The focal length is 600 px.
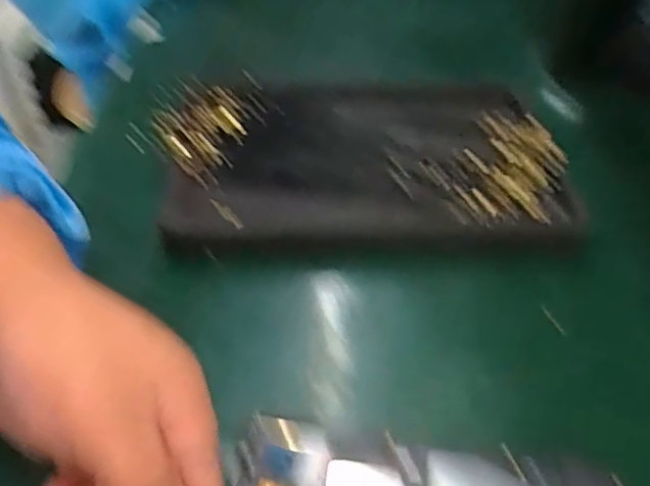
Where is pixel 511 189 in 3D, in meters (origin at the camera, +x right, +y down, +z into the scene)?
(0.108, -0.031, 0.351)

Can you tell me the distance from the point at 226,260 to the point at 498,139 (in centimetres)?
18.2

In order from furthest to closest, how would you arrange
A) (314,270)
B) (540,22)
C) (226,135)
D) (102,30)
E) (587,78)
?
(102,30) → (540,22) → (587,78) → (226,135) → (314,270)

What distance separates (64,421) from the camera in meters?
0.201

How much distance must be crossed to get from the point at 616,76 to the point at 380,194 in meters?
0.237

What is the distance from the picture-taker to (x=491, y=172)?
358 mm

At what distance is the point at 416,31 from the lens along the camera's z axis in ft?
2.080

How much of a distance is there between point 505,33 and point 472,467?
0.467 metres

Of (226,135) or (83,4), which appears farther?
(83,4)

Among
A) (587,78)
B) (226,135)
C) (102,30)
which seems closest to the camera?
(226,135)

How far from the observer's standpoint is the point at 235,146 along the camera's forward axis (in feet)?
1.255

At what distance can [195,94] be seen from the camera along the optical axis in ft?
1.366

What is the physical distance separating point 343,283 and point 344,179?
63mm

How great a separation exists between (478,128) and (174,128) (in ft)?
0.646

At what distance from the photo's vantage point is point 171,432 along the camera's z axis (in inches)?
8.45

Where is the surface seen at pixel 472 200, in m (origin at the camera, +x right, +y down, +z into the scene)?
(0.086, -0.025, 0.354)

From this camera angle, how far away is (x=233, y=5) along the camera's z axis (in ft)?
2.408

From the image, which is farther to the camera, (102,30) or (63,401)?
(102,30)

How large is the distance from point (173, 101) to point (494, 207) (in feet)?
0.725

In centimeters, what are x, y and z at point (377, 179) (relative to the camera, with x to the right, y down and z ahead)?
(3.2, -3.8, 36.3)

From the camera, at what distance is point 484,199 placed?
353mm

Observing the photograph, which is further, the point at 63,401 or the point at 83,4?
the point at 83,4

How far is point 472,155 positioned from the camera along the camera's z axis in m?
0.365
